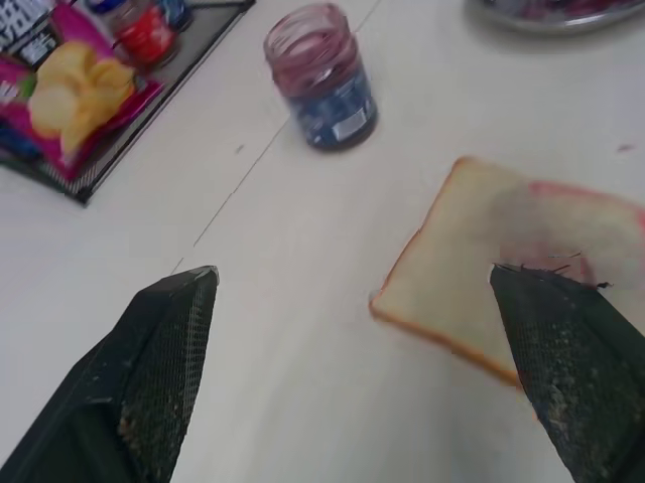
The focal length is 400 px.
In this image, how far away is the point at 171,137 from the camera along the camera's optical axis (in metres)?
0.38

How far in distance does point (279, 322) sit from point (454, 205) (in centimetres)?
11.9

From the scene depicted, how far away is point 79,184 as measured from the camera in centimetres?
38.1

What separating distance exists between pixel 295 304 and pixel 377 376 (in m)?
0.07

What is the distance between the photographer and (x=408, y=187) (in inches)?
9.92

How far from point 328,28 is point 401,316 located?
17.3 centimetres

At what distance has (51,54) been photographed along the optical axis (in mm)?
329

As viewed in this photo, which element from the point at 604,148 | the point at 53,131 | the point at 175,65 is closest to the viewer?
the point at 604,148

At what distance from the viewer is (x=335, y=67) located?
23.7 centimetres

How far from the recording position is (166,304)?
0.237 feet

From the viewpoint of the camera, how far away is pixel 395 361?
200 mm

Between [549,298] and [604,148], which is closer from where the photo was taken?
[549,298]

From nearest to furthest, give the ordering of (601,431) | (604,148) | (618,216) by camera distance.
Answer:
(601,431)
(618,216)
(604,148)

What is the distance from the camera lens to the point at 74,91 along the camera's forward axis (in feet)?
1.14

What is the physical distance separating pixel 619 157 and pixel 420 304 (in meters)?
0.14

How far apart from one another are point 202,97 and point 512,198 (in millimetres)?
312

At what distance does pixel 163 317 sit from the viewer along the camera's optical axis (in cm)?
7.0

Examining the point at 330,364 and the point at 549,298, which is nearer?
the point at 549,298

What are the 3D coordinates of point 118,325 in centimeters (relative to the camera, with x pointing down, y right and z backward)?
(1.4, -3.5, -6.8)

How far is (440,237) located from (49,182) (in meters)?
0.37

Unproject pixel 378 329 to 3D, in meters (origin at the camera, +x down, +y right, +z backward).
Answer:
(0.046, 0.029, -0.211)

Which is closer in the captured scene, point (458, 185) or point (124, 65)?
point (458, 185)

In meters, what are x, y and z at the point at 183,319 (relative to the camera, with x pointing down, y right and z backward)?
(0.015, -0.027, -0.078)
